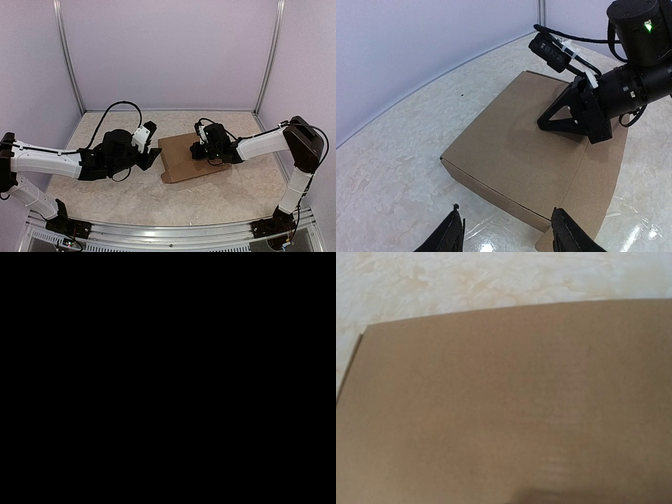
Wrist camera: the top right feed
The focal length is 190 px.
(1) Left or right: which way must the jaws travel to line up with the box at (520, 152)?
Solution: Right!
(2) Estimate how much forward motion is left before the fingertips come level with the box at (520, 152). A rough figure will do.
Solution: 15 cm or so.
